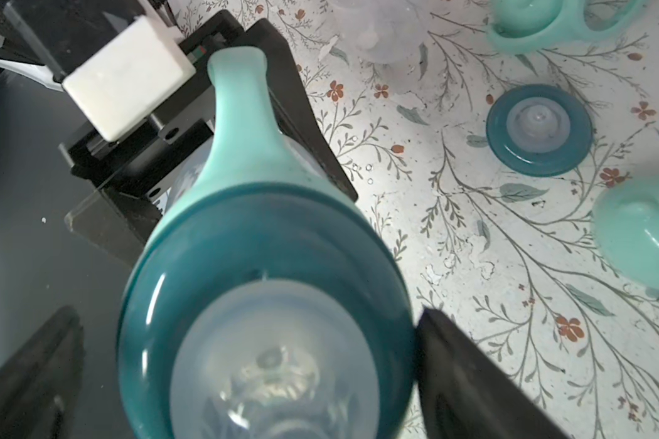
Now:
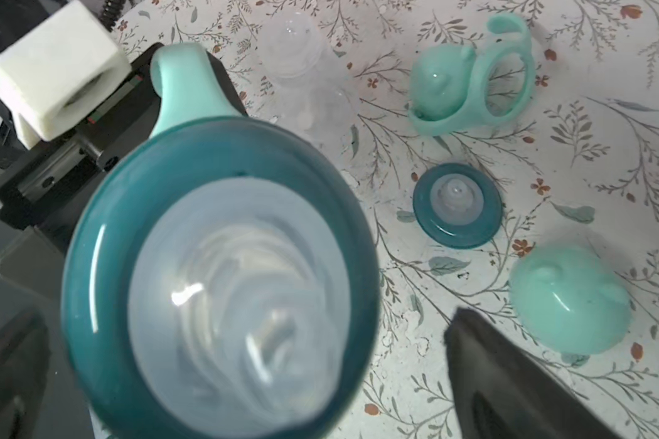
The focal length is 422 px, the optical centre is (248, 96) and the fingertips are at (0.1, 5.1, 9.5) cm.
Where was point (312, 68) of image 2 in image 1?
out of view
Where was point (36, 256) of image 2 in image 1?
[102, 217]
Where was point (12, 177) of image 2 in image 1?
[82, 138]
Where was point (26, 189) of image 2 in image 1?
[95, 148]
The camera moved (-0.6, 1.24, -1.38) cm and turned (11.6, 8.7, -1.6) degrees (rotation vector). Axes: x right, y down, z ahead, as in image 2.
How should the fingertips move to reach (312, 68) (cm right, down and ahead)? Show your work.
Same point in image 1: out of view, so can't triangulate
Estimated depth ≈ 33.6 cm
Right of the camera ≈ 5.1 cm
Down from the camera ≈ -2.0 cm
From the fingertips = (right, down, depth) - fingertips = (5.1, -2.0, 33.6) - (0.1, 5.1, 9.5) = (5.0, -7.1, 24.1) cm
If I closed now, would that point be between the fingertips? no
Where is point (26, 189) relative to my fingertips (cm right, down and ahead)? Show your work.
Same point in image 1: (95, 148)
Lens distortion: small, but non-square pixels can throw off triangulation
Estimated depth ≈ 17.3 cm
Right of the camera ≈ -9.1 cm
Down from the camera ≈ 3.6 cm
From the fingertips = (right, down, depth) - fingertips = (-9.1, 3.6, 17.3) - (0.1, 5.1, 9.5) = (-9.2, -1.5, 7.8) cm
If I closed now, would that point be between the fingertips? no
